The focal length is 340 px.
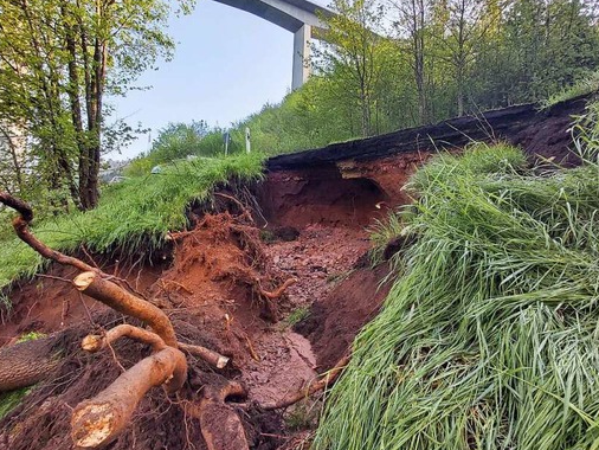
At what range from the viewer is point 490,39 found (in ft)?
22.8

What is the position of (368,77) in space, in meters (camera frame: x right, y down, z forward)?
(1.62, -3.49, 8.16)

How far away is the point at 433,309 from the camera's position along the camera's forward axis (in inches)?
63.0

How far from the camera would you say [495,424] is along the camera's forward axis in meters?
1.08

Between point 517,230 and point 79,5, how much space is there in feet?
24.0

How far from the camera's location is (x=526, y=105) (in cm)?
419

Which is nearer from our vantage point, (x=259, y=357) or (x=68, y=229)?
(x=259, y=357)

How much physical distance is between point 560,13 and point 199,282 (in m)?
7.76

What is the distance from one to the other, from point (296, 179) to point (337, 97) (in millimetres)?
3179

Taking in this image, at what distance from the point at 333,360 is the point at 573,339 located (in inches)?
53.8

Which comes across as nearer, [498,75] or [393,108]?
[498,75]

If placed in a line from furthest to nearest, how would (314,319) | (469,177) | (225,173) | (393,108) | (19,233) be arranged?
(393,108) > (225,173) > (314,319) > (469,177) > (19,233)

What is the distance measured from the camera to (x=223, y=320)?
8.95 ft

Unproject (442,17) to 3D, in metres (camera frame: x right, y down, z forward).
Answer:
(2.90, -4.26, 7.10)

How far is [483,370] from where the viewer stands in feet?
4.05

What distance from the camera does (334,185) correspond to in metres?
6.52

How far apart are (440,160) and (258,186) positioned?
3784 millimetres

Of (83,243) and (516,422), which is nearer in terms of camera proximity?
(516,422)

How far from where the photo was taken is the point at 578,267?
1496 millimetres

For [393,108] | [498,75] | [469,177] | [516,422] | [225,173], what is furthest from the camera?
[393,108]

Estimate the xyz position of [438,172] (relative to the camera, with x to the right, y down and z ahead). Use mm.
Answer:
(991, -380, 2524)

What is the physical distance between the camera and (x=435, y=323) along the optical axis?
1.53m

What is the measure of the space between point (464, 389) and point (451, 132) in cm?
419
